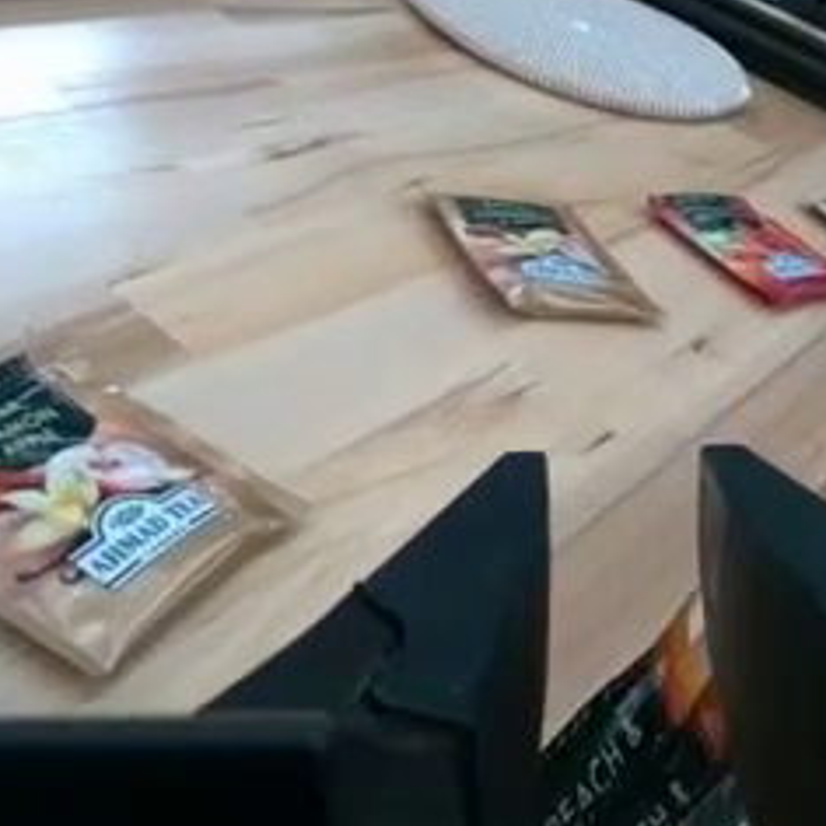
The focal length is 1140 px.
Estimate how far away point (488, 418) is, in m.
0.305
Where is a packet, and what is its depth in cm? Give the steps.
Pixel: (736, 232)
Opposite edges: (680, 194), (824, 300)
Span in pixels = √((824 - 680)² + (300 - 194)²) = 179 px
Real span ≈ 7.4 cm
Distance = focal length · real span / span in pixels = 1140 · 7.4 / 179 = 47.1 cm
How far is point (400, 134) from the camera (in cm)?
44.2
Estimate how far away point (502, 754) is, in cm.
6.6
